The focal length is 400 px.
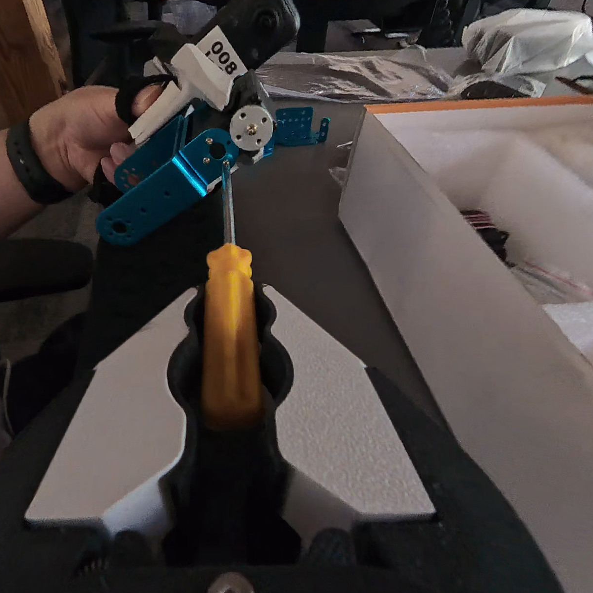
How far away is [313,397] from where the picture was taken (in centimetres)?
8.7

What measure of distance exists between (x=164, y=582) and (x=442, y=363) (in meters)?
0.199

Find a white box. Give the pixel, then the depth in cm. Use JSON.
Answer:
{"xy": [479, 260], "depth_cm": 19.6}

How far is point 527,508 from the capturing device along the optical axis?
0.569 ft

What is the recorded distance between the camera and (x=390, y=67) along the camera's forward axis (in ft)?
2.071

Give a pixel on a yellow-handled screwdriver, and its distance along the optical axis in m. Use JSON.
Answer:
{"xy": [229, 341], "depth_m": 0.111}

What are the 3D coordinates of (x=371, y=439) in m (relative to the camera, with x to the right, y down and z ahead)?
(0.014, 0.028, 0.078)

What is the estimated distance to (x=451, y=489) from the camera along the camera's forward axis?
0.230ft

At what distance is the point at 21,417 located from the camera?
0.871 ft

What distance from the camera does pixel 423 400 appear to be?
0.230 m

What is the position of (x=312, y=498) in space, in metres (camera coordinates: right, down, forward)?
(0.002, 0.035, 0.067)

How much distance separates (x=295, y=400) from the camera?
8.5 centimetres

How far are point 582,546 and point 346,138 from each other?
1.348 feet

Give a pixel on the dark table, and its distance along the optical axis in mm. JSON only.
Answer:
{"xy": [296, 250], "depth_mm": 314}

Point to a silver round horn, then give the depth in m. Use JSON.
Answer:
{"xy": [251, 130], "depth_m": 0.191}

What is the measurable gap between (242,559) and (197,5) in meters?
4.974

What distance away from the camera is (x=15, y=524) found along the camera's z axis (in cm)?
5.4
